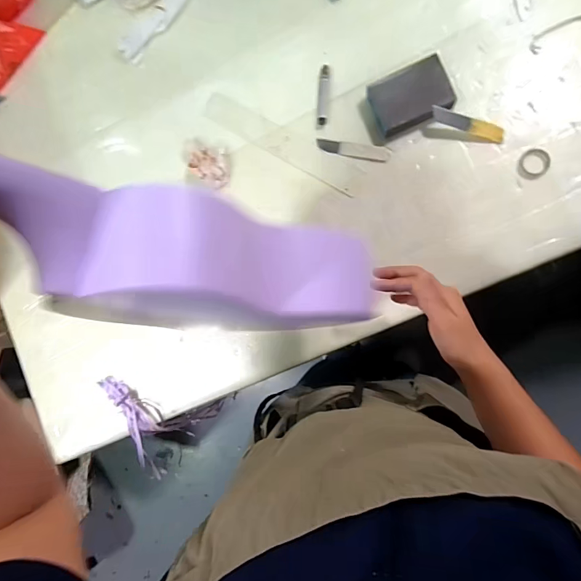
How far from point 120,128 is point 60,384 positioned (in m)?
0.406

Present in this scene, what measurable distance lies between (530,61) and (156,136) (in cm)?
52.8

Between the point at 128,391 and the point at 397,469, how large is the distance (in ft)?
1.563

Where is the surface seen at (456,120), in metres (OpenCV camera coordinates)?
(0.222, -0.226, 0.509)

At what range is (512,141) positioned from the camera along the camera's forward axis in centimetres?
50.2

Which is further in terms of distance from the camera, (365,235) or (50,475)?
(365,235)

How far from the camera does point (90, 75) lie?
1.957ft

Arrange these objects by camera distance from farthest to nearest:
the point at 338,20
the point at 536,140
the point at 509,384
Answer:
the point at 338,20, the point at 536,140, the point at 509,384

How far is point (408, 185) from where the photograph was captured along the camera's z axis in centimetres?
52.7

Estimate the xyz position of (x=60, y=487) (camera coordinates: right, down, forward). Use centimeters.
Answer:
(-16.2, 13.9, 26.4)

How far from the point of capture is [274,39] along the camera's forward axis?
569mm

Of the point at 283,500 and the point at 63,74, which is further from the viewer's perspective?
the point at 63,74

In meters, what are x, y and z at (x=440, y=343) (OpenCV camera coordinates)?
(0.154, 0.055, 0.383)

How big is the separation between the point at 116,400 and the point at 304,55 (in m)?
0.579

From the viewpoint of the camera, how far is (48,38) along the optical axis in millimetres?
638

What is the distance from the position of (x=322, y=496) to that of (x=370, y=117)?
49.8 cm

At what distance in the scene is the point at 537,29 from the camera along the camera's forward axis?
1.659ft

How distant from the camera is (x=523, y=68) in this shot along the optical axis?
507mm

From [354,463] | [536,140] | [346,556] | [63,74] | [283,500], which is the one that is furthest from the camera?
[63,74]

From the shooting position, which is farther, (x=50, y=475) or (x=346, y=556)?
(x=50, y=475)

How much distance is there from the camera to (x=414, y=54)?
531mm

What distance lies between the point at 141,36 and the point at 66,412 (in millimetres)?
601

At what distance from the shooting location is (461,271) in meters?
0.513
